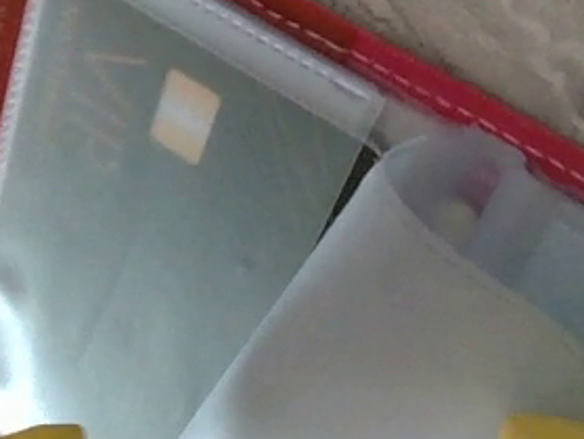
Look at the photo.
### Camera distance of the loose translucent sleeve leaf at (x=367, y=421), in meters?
about 0.103 m

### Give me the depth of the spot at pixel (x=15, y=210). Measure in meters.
about 0.141 m

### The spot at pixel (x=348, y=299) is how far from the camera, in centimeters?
about 9.8 cm

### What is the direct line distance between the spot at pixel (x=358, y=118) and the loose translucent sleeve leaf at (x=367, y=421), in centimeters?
about 3.8 cm

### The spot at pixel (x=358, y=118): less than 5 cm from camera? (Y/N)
N

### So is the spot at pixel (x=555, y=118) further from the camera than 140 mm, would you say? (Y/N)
N

